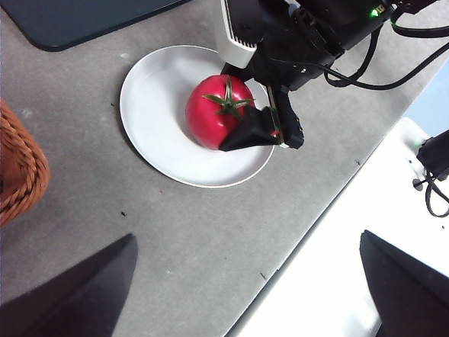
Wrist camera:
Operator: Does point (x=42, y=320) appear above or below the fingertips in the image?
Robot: Point (x=42, y=320) appears below the fingertips in the image.
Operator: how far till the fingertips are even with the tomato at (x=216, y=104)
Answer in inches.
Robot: Close to 9.8 inches.
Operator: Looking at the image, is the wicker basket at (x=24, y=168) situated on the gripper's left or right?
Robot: left
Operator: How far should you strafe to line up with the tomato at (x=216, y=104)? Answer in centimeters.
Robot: 3.6 centimeters to the left, approximately.
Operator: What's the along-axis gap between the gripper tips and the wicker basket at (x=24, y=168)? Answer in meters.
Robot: Something like 0.143 meters.
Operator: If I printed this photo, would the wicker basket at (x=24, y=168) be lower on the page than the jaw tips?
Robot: No.
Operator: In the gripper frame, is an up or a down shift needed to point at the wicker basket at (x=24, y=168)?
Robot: Go down.
